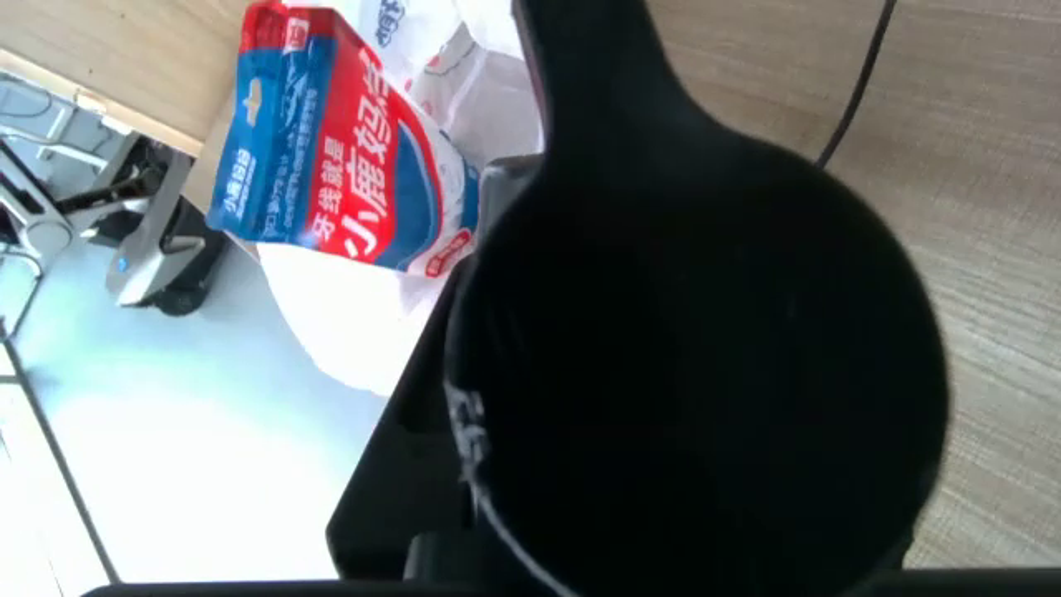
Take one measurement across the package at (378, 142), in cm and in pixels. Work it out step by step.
Actual size ≈ 15.0 cm
Endpoints: (235, 115), (461, 158)
Size in the image = √((461 - 235)² + (158 - 115)²) = 230 px
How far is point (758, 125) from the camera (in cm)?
32.3
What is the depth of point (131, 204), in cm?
168.8
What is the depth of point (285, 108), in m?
0.294
